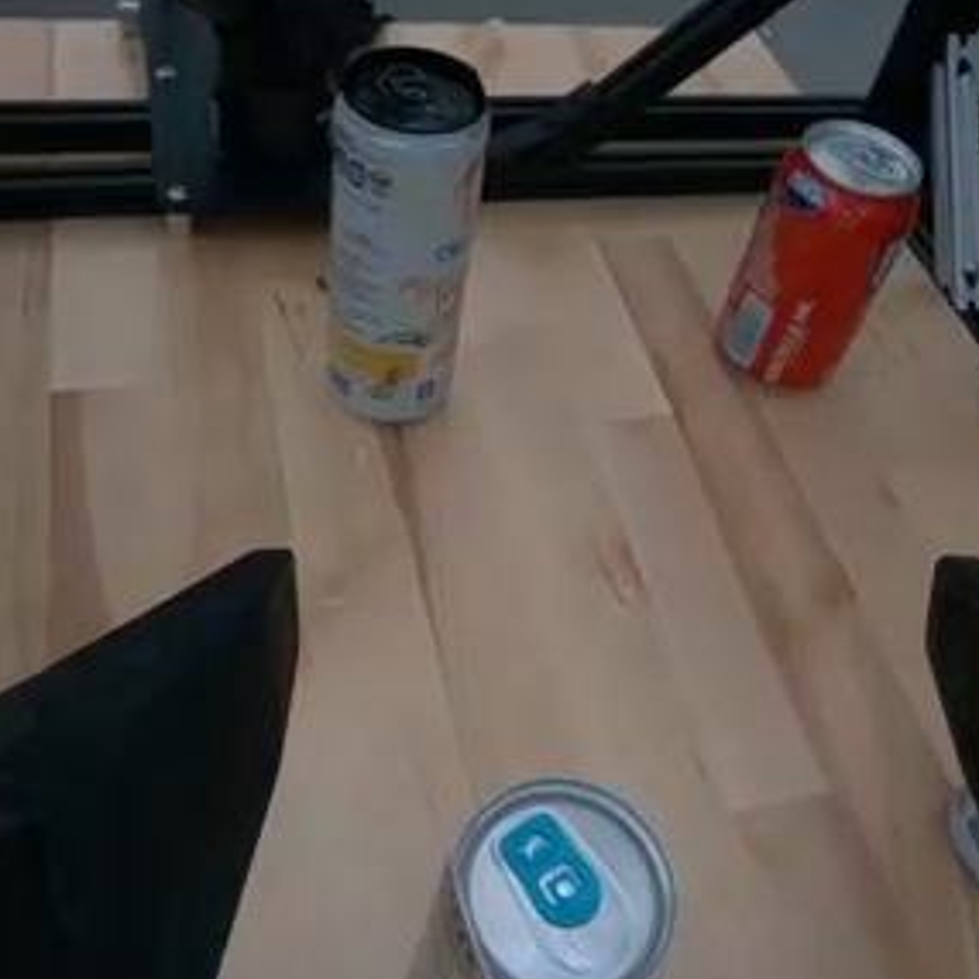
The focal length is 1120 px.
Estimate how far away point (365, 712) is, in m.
0.41
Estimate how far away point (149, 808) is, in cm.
7.2
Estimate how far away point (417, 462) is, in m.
0.49
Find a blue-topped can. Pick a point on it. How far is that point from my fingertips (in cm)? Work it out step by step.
Where the fingertips would meet: at (646, 617), depth ≈ 11.0 cm
Blue-topped can: at (554, 905), depth ≈ 24.2 cm
Ahead = object depth − fingertip depth = 24.2 − 11.0 = 13.2 cm
Right of the fingertips ≈ -0.8 cm
Down from the fingertips ≈ 8.6 cm
Total distance = √(ahead² + right² + down²) = √(13.2² + (-0.8)² + 8.6²) = 15.8 cm
